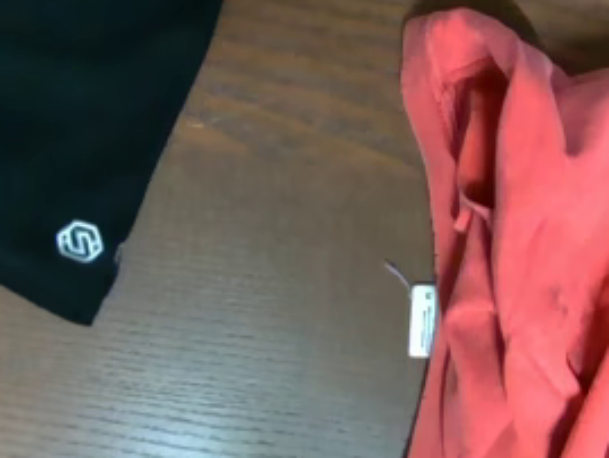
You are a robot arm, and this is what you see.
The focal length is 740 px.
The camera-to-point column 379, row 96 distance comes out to 32.0 cm.
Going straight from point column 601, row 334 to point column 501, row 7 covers 14.3 cm.
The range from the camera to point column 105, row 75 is 30.9 cm.
